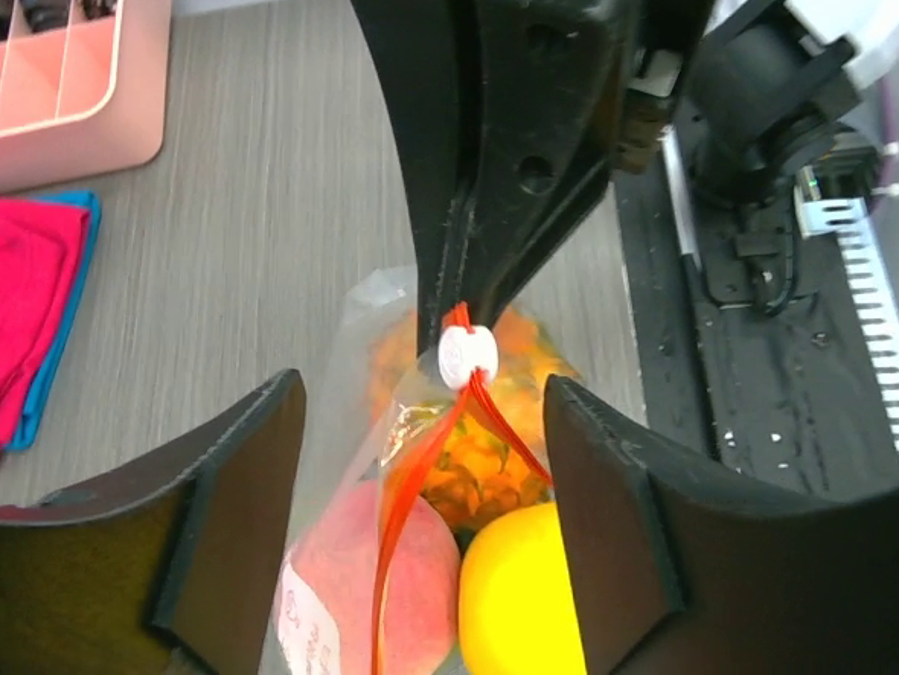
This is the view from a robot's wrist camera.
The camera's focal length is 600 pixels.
The round yellow fruit at (518, 620) lies roughly 4.2 inches from the fingertips.
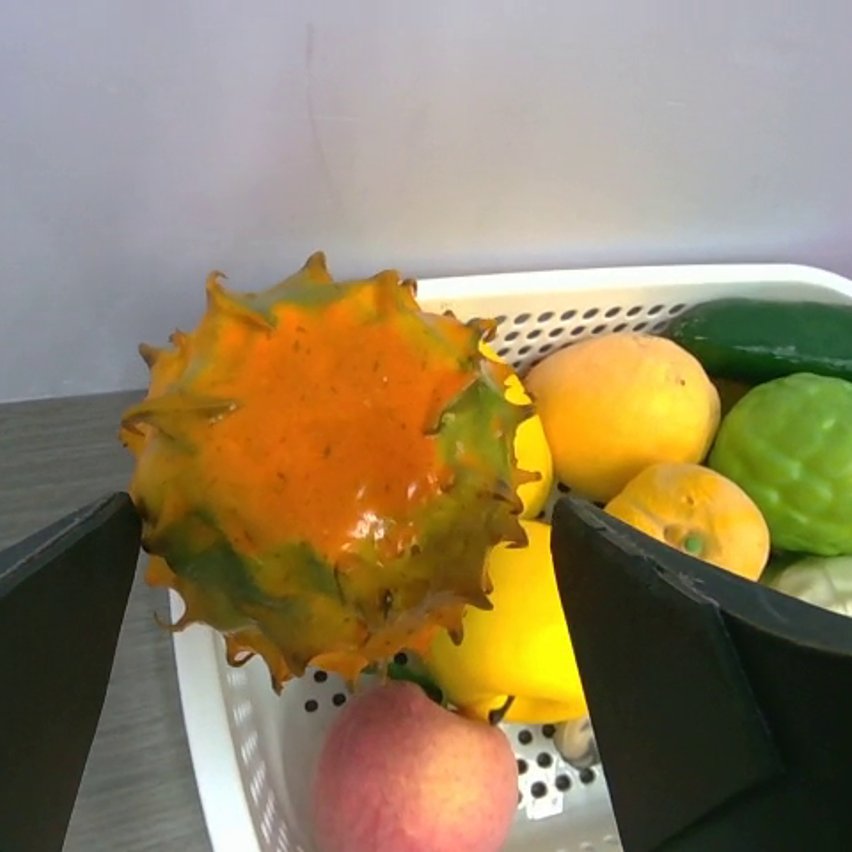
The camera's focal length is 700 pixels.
The basket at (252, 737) lies roughly 5.0 inches from the fingertips.
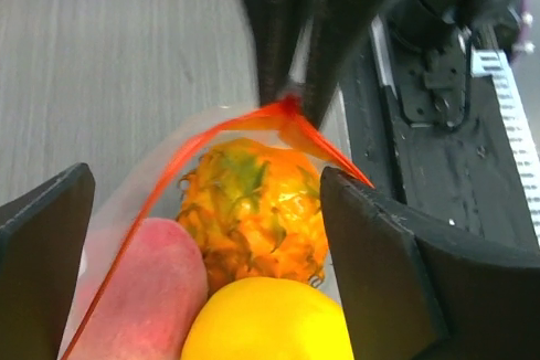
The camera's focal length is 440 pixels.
The round yellow fruit at (265, 331) lies roughly 2.9 inches from the fingertips.
